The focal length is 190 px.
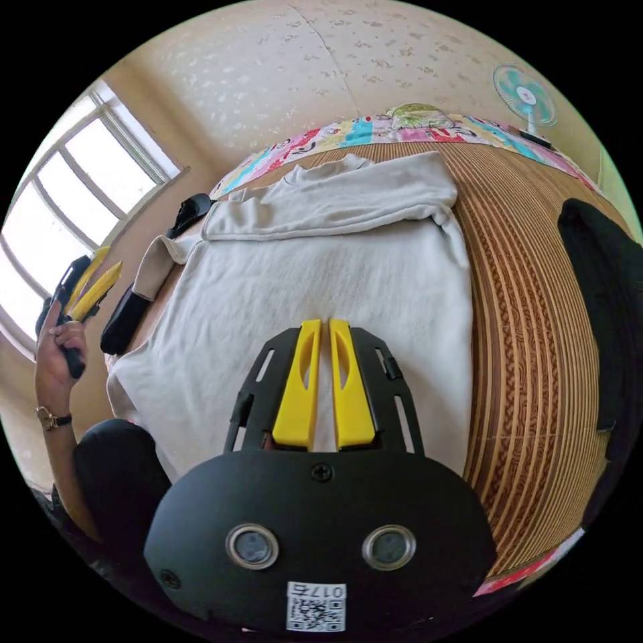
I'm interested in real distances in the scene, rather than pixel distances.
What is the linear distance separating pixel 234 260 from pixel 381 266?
0.236 m

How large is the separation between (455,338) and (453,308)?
2.7 centimetres

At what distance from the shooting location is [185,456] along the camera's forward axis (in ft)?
0.500

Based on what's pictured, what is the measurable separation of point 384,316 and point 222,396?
0.181 metres

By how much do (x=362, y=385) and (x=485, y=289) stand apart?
170 mm

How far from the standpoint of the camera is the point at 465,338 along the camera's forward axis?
0.124m

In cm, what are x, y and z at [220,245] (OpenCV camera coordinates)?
(-20.1, -16.7, 33.3)

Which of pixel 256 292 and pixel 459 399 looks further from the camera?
pixel 256 292

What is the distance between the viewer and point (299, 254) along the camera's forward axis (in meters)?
0.235

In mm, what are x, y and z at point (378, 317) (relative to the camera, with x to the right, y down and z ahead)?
(54, -9, 167)

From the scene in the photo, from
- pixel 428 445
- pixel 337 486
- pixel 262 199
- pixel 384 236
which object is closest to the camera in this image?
pixel 337 486

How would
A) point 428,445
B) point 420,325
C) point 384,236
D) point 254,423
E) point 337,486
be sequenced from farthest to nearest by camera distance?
1. point 384,236
2. point 420,325
3. point 428,445
4. point 254,423
5. point 337,486

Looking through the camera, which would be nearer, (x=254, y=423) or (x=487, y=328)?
(x=254, y=423)

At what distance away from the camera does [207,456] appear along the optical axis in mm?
146

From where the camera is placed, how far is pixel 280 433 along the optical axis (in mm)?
60

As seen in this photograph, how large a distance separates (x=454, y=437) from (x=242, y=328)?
232mm

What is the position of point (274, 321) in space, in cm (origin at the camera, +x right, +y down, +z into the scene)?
(-4.8, -0.6, 19.9)

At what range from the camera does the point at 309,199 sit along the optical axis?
0.281m

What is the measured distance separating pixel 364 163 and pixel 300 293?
333mm

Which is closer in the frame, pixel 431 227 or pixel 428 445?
pixel 428 445

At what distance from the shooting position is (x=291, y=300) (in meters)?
0.205

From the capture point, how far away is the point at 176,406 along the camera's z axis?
189 millimetres

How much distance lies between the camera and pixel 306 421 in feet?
0.210
